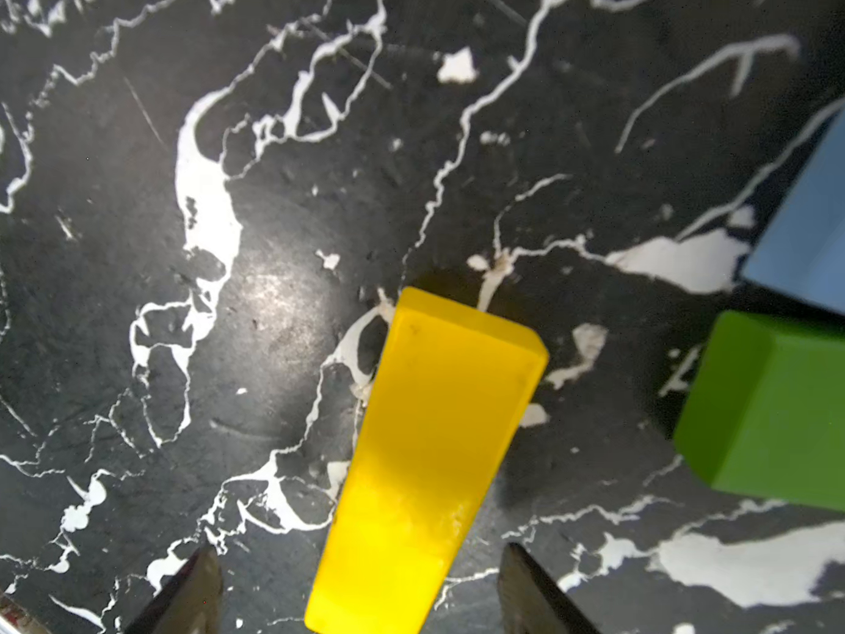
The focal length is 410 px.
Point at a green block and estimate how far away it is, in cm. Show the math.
Location: (820, 416)
Edge pixels: (805, 506), (836, 326)
Size in the image = √((836 − 805)² + (506 − 326)²) = 183 px
Actual size ≈ 3.1 cm
Depth = focal length × actual size ÷ size in the image = 410 × 3.1 ÷ 183 = 6.9 cm
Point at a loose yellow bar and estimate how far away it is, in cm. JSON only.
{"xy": [427, 456], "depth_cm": 8.6}
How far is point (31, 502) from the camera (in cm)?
13.8
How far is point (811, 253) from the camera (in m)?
0.065
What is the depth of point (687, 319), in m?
0.082
